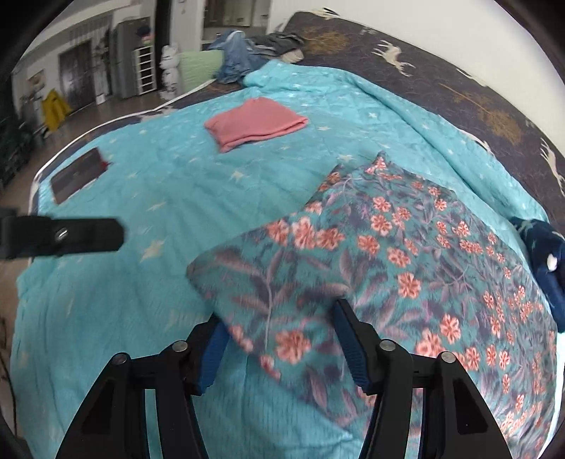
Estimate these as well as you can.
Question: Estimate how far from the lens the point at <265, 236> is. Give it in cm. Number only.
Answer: 13.0

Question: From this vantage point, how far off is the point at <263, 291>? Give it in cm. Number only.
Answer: 11.1

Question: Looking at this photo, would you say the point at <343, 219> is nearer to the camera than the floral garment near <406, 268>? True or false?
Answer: False

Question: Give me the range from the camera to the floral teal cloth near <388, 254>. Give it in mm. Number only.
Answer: 132

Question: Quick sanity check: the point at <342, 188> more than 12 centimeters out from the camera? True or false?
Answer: True

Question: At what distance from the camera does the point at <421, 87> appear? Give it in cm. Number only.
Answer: 59.7

